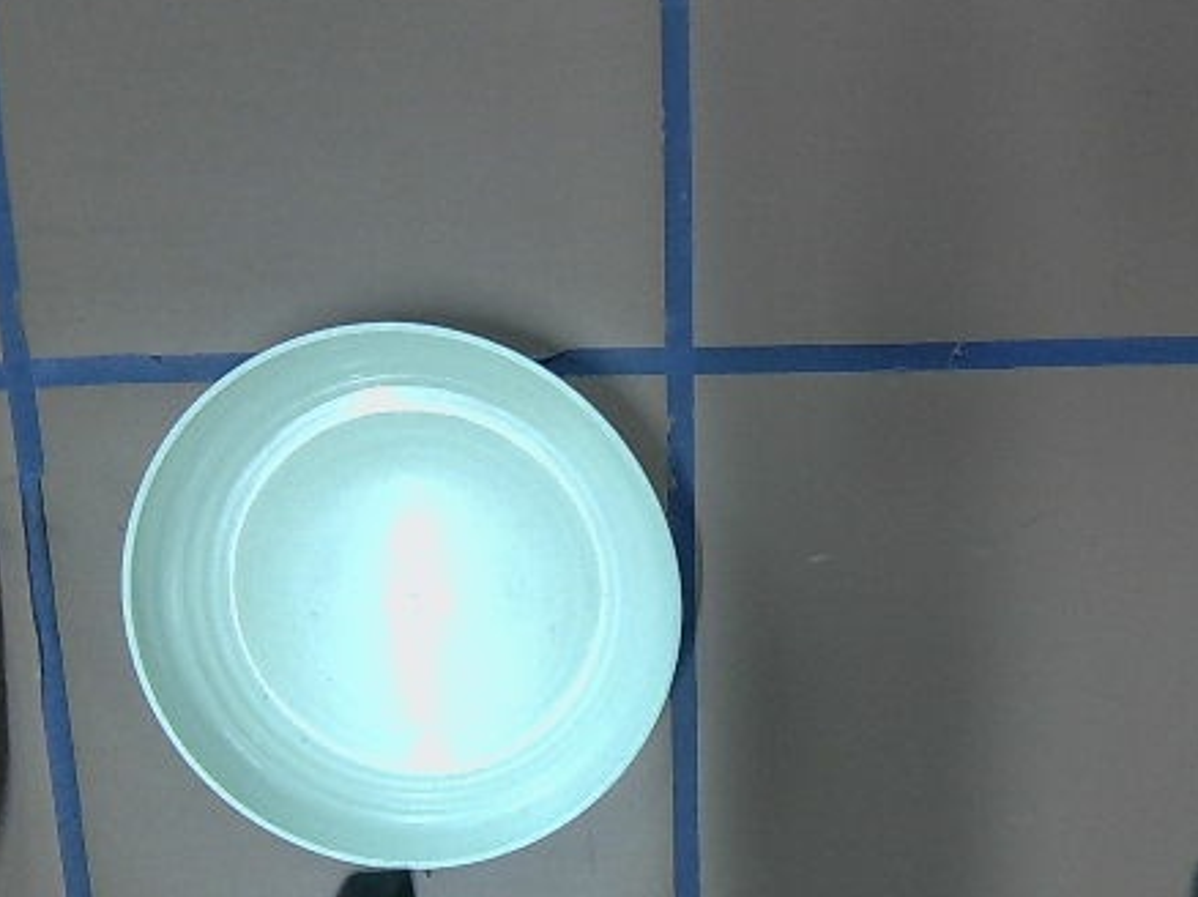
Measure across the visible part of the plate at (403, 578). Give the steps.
Real size ~ 19.6 cm
Edge pixels: (124, 594), (679, 594)
Apparent size = 679 - 124 = 555 px
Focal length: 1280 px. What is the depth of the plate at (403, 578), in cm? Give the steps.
Depth = focal length * real size / apparent size = 1280 * 19.6 / 555 = 45.2 cm
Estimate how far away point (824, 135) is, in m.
0.44
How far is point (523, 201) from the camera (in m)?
0.45
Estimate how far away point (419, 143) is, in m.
0.44
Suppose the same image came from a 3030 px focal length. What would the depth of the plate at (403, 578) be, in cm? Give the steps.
Depth = focal length * real size / apparent size = 3030 * 19.6 / 555 = 107.0 cm
